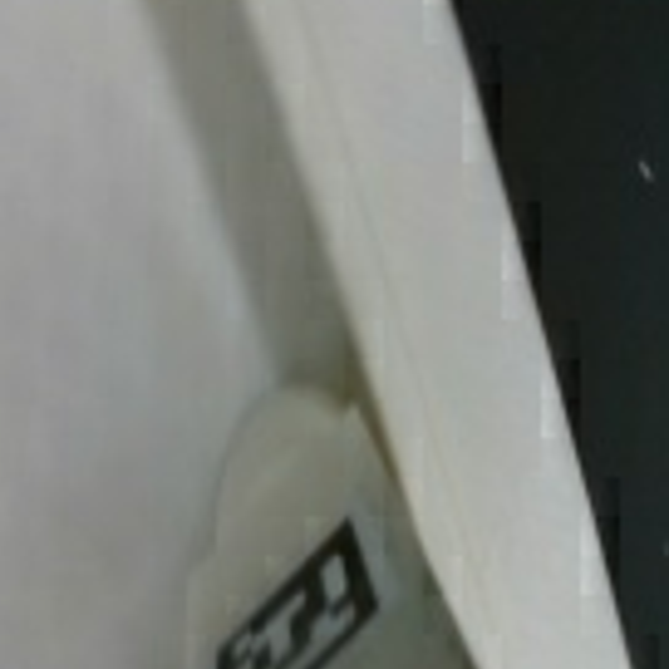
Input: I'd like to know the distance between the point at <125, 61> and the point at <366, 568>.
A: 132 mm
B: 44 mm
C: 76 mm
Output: C
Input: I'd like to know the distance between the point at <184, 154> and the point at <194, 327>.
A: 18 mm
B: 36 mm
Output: A
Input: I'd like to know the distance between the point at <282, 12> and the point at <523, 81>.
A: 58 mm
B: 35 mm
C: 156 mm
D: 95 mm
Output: A
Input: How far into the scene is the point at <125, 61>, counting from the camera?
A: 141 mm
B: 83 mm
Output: A
